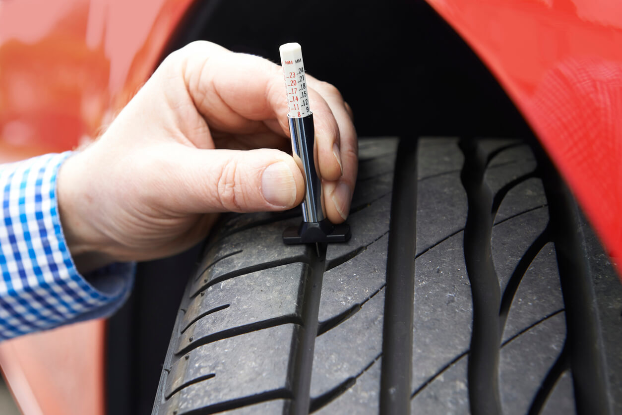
Measure the gauge probe rod located at <305, 156> for me, longest side. (Unit: cm)
8 centimeters

Depth reading at the gauge probe rod located at <305, 156> in cm?
26 centimeters

